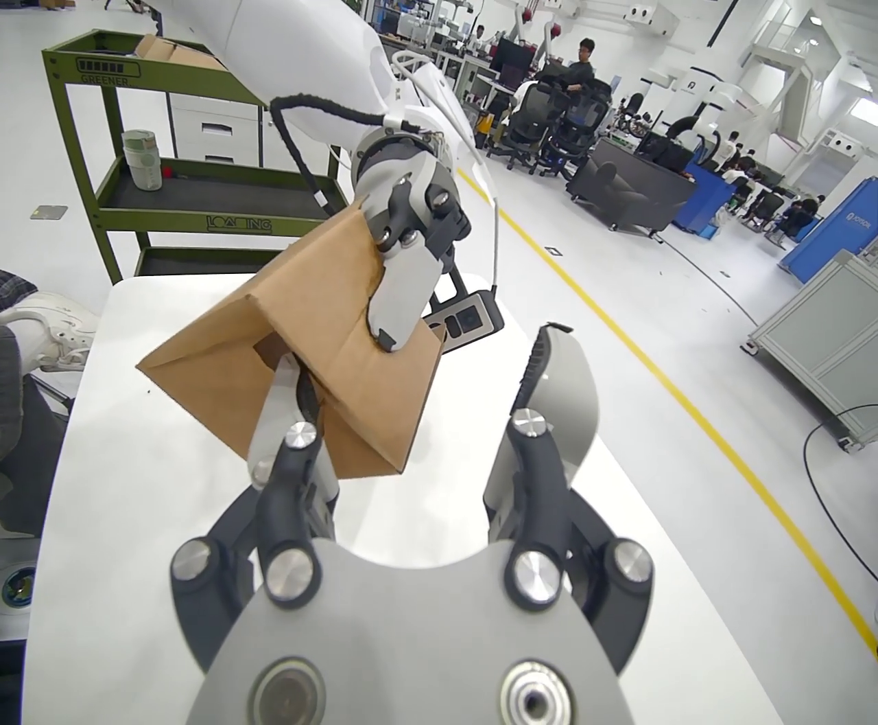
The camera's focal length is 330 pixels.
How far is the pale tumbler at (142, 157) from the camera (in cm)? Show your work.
Physical span ≈ 13.9 cm
Endpoints: (136, 129), (150, 192)
Span in the image = √((150 - 136)² + (192 - 129)²) = 65 px
Depth = focal length × physical span / span in the image = 330 × 13.9 / 65 = 70.6 cm
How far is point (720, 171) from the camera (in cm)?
370.5
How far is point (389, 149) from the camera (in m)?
0.21
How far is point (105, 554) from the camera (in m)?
0.24
